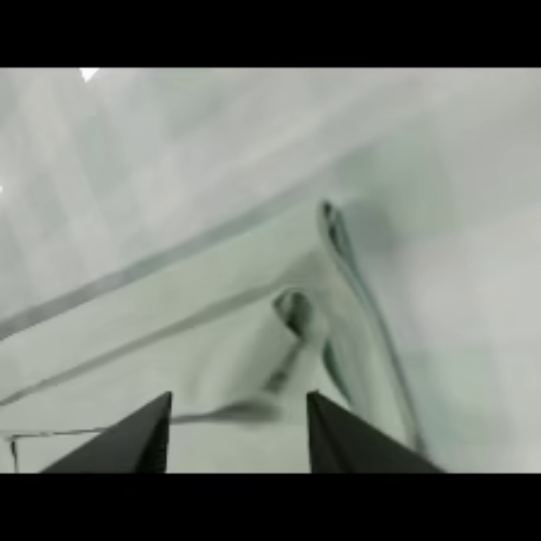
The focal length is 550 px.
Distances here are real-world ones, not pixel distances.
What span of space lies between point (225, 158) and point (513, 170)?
11.9 cm

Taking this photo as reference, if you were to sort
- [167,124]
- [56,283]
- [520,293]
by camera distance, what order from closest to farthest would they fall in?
[520,293]
[167,124]
[56,283]

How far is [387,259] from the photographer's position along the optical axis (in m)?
0.21

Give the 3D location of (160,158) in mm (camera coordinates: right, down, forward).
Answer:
(-37, -70, 274)

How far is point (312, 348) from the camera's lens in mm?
249

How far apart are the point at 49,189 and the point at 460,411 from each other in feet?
0.90

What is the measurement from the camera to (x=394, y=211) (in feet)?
0.65

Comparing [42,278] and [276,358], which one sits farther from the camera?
[42,278]

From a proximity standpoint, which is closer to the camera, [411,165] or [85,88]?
[411,165]

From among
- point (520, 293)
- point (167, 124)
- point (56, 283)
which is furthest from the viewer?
point (56, 283)

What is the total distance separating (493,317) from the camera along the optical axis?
0.618 ft

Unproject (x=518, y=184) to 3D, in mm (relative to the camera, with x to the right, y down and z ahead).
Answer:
(86, -35, 169)

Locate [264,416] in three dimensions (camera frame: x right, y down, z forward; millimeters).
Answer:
(15, 61, 289)

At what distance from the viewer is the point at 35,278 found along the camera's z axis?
406 mm

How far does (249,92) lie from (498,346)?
0.443ft

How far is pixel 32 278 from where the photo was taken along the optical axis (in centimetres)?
40.8

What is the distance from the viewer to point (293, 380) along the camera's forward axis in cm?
26.5

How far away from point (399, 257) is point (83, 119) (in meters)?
0.20

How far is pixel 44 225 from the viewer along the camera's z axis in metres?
0.37

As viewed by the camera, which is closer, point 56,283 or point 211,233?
point 211,233

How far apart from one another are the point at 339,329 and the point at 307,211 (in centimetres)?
5.2

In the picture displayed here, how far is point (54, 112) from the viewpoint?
323 mm

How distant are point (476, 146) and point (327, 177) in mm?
57
